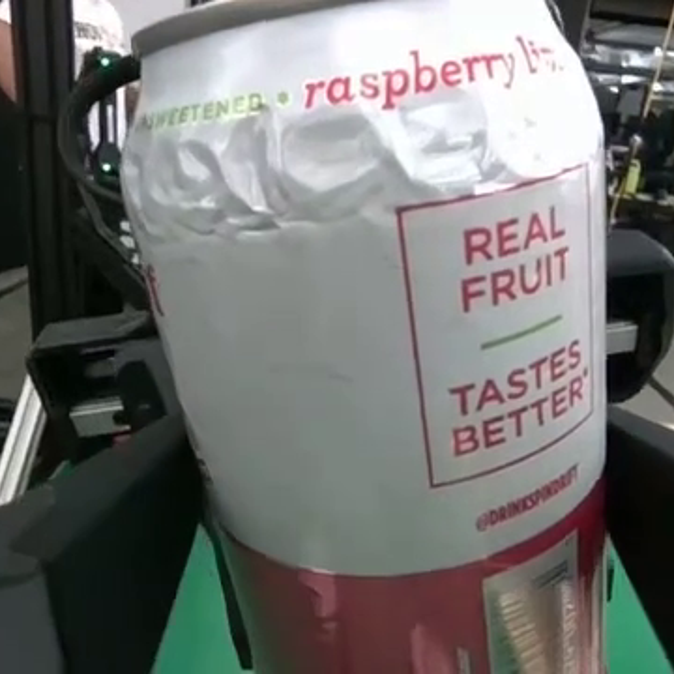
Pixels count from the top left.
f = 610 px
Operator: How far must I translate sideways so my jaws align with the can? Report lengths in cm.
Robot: left by 0.6 centimeters
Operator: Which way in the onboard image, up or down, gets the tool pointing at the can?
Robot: up
